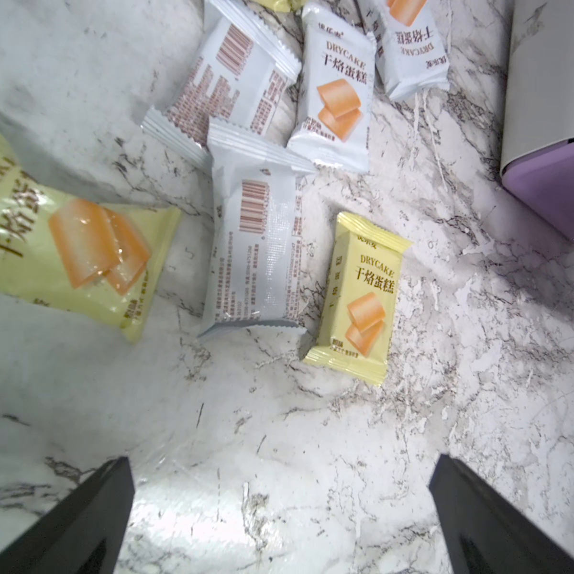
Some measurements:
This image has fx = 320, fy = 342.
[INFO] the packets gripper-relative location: 3cm to the right, 10cm up and 14cm forward
